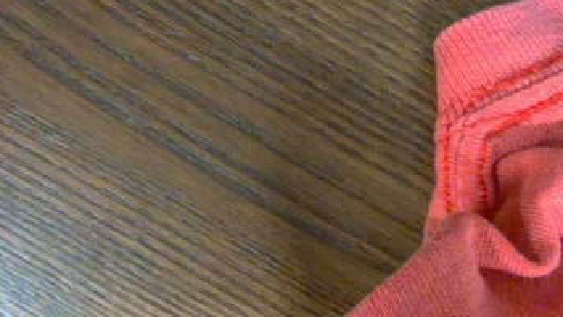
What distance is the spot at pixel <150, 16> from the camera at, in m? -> 0.121
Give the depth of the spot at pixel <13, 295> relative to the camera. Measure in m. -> 0.118
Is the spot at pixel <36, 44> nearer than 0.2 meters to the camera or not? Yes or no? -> Yes.
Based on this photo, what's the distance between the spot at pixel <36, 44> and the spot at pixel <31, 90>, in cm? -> 1.0
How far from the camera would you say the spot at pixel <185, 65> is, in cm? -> 12.0
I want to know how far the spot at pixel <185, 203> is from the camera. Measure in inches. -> 4.6
